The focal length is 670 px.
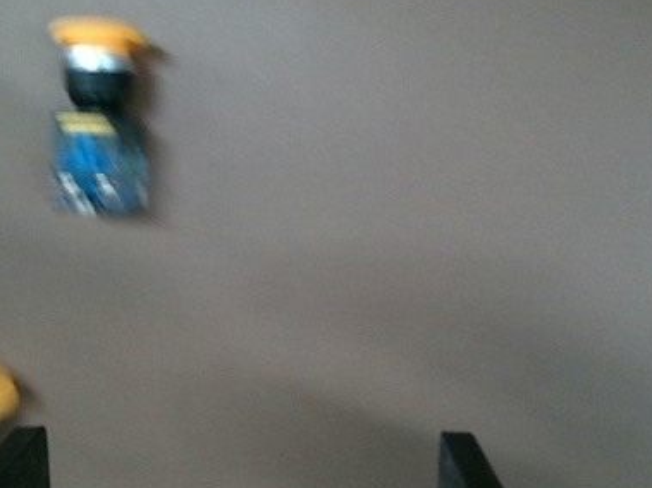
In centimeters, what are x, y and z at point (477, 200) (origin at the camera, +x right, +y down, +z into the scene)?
(6.6, -1.9, 29.4)

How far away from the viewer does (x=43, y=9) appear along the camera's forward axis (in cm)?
29.6

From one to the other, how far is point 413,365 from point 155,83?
0.568 ft

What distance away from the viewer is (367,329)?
30.4 cm

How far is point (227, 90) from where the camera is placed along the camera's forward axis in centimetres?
29.5

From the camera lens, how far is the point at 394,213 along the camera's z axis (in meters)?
0.297

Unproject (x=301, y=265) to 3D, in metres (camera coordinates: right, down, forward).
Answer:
(-0.011, 0.009, 0.303)

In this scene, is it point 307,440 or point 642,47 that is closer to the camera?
point 642,47

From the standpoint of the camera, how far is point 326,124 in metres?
0.294

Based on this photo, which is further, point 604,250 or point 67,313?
point 67,313

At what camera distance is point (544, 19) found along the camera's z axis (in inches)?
11.11

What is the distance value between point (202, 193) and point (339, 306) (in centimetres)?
8.1

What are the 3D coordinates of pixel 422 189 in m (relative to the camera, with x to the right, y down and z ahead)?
(0.042, -0.024, 0.295)

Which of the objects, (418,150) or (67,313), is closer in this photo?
(418,150)

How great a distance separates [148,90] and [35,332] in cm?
12.9

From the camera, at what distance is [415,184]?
0.967 feet

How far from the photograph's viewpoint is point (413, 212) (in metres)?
0.296

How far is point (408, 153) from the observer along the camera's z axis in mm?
293

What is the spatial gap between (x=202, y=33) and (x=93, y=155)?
0.074 meters

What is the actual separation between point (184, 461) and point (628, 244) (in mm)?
223
